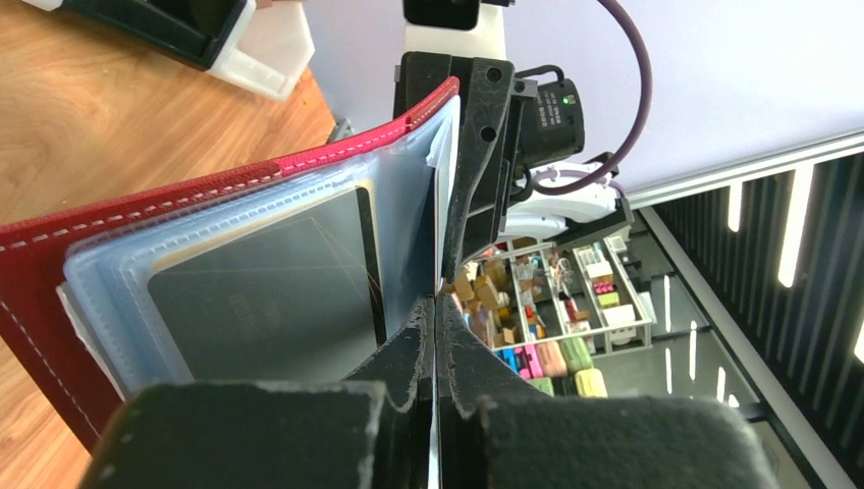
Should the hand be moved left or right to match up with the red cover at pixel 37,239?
Left.
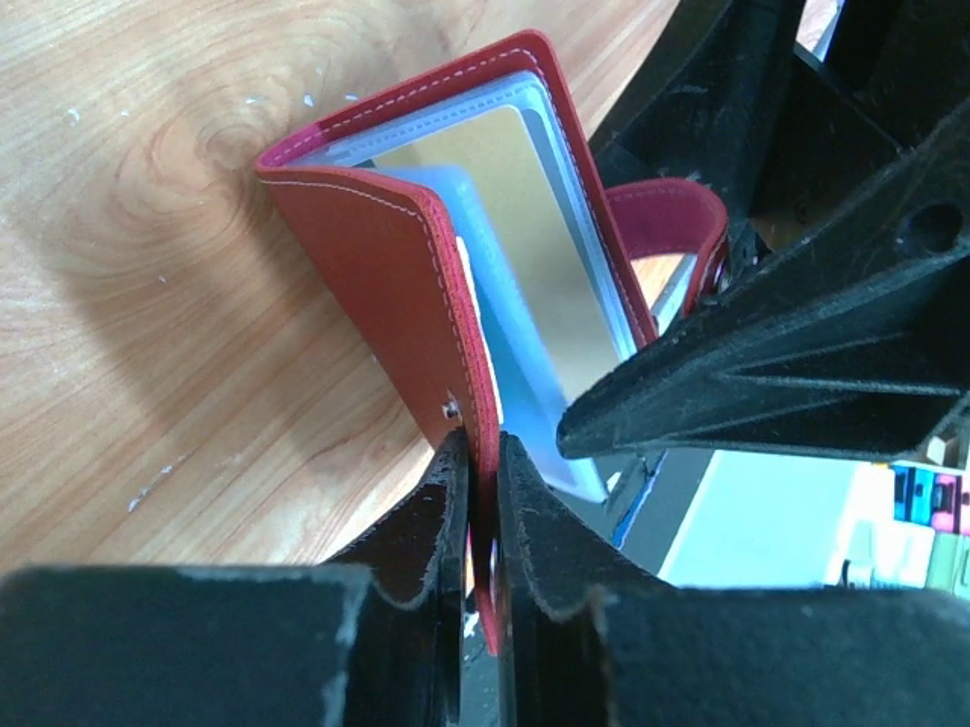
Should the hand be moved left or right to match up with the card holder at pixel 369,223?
Left.
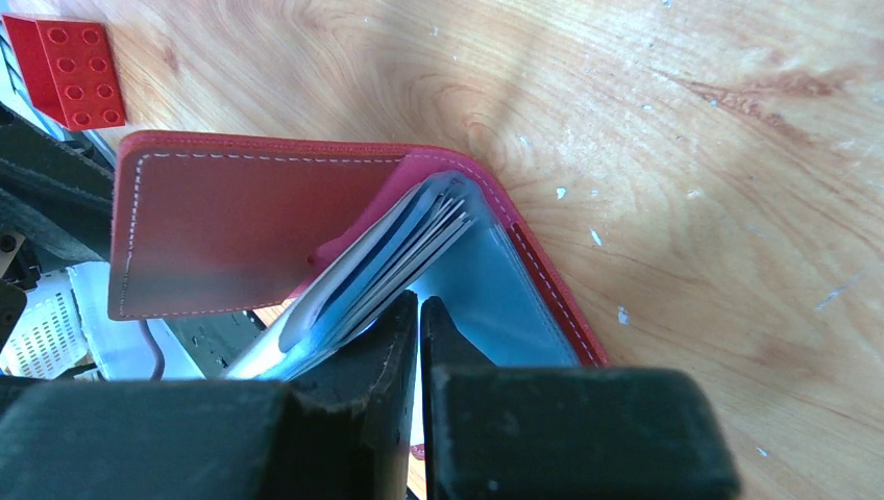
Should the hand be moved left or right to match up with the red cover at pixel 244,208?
Left.
